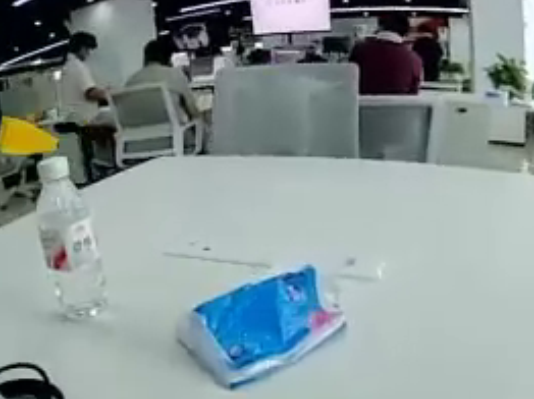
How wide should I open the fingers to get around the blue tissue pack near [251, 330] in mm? 84 millimeters
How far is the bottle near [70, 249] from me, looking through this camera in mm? 436 millimeters
